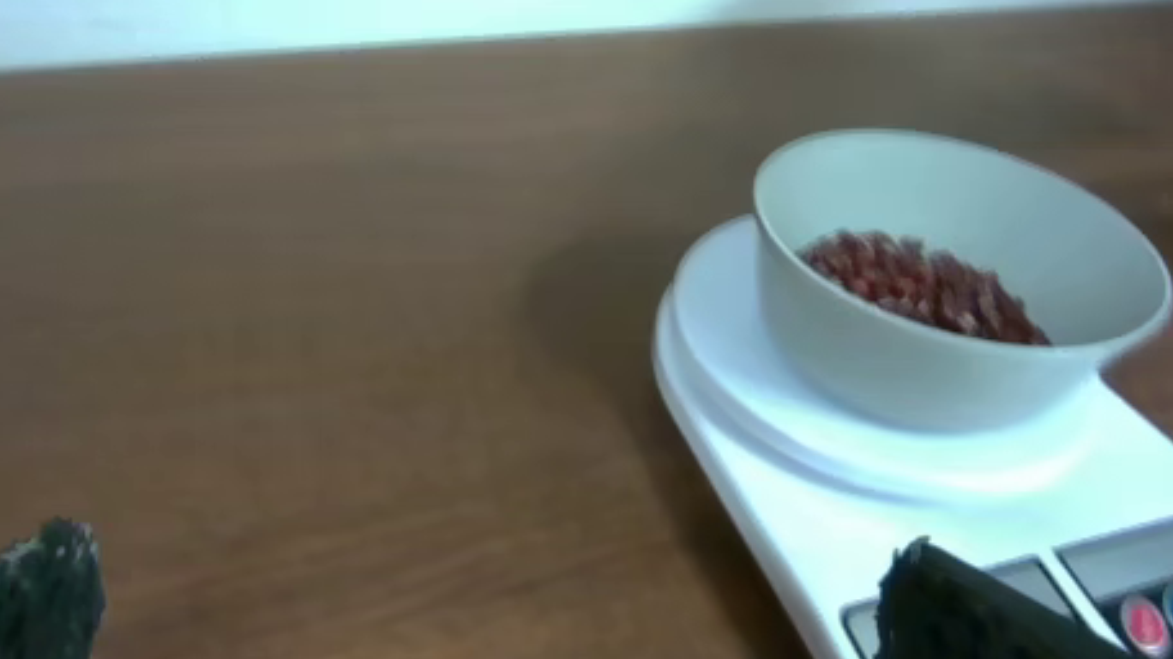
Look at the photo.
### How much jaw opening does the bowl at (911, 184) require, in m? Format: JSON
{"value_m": 0.116}

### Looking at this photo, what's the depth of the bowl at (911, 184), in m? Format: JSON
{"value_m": 0.310}

